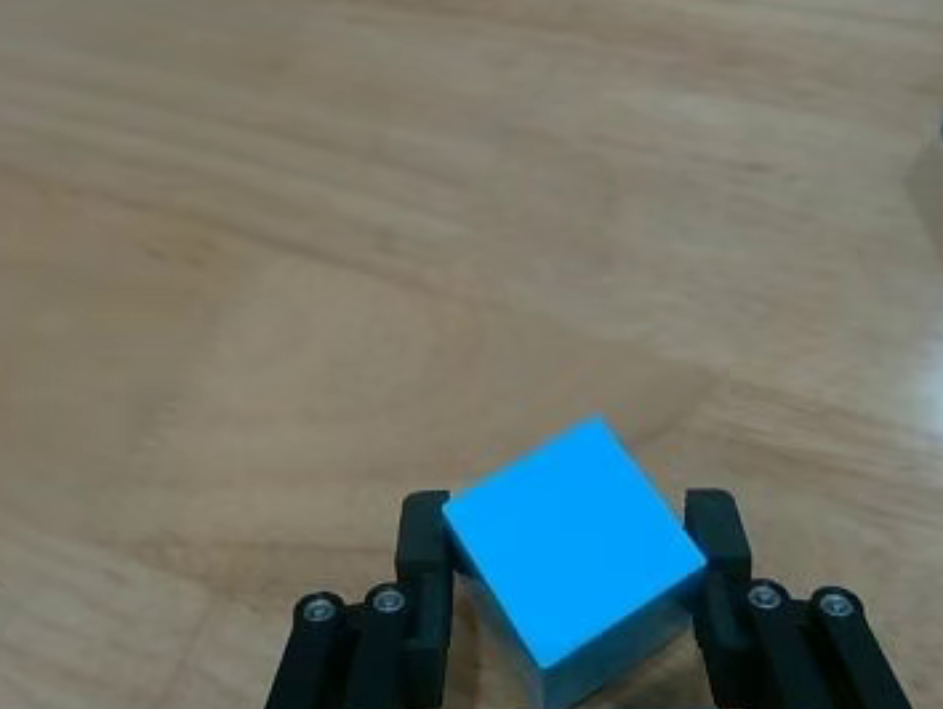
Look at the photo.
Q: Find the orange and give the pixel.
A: Not in this picture.
Q: At which pixel can you see the table, and how far away, in inches?
A: (x=201, y=182), 10.3 inches
